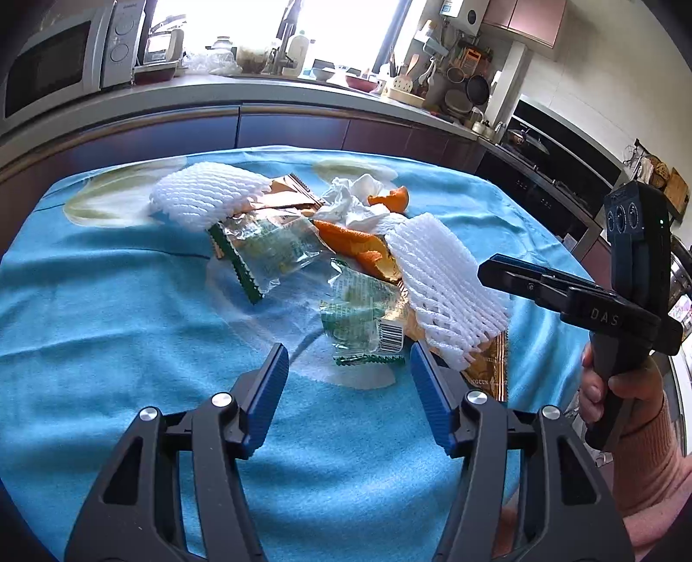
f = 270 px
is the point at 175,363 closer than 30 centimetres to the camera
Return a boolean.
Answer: True
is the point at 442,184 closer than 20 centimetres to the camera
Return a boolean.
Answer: False
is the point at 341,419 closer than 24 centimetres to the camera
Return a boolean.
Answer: True
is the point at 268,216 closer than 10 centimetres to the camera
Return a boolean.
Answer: False
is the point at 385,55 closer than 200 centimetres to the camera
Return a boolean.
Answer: True
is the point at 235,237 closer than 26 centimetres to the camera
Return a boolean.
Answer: True
